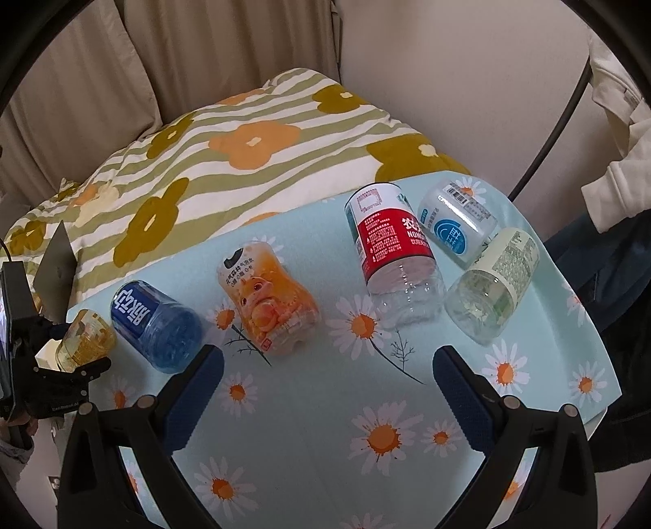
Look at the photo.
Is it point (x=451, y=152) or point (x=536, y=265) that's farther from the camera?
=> Point (x=451, y=152).
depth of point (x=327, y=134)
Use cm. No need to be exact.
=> 66 centimeters.
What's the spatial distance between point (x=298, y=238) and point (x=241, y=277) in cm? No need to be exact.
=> 10 centimeters.
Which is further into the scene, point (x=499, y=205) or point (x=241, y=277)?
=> Point (x=499, y=205).
